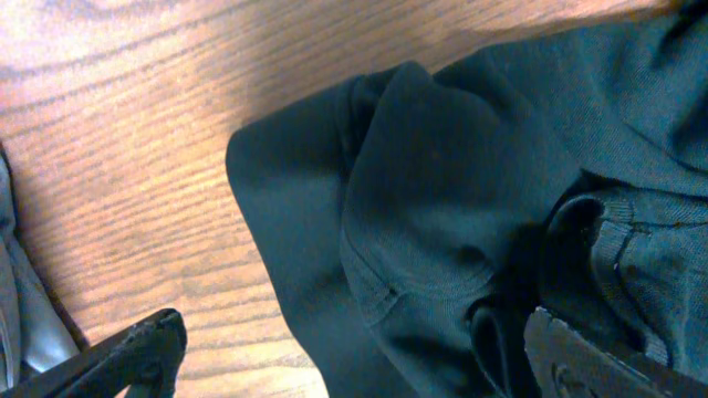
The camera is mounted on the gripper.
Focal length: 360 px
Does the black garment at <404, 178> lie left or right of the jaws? right
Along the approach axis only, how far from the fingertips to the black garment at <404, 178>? 7.1 centimeters
